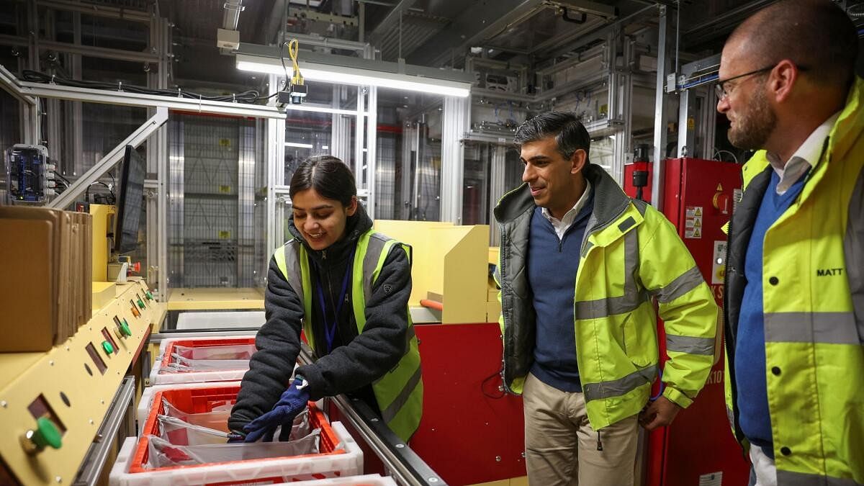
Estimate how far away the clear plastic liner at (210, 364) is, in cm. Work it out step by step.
Opposite edges: (162, 366), (248, 366)
Actual size ~ 31.2 cm
Size in pixels = 248 - 162 = 86 px
Focal length ~ 530 px
Depth = focal length * actual size / size in pixels = 530 * 31.2 / 86 = 192.3 cm
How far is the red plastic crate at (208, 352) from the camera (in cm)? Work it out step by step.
Opposite edges: (163, 353), (253, 353)
Actual size ~ 37.4 cm
Size in pixels = 253 - 163 = 90 px
Depth = focal length * actual size / size in pixels = 530 * 37.4 / 90 = 220.2 cm
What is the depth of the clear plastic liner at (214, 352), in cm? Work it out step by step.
Opposite edges: (174, 352), (253, 352)
Actual size ~ 32.4 cm
Size in pixels = 253 - 174 = 79 px
Depth = focal length * actual size / size in pixels = 530 * 32.4 / 79 = 217.4 cm
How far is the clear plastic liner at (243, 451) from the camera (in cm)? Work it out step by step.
Opposite edges: (148, 452), (319, 446)
Actual size ~ 38.9 cm
Size in pixels = sqrt((319 - 148)**2 + (452 - 446)**2) = 171 px
Depth = focal length * actual size / size in pixels = 530 * 38.9 / 171 = 120.6 cm
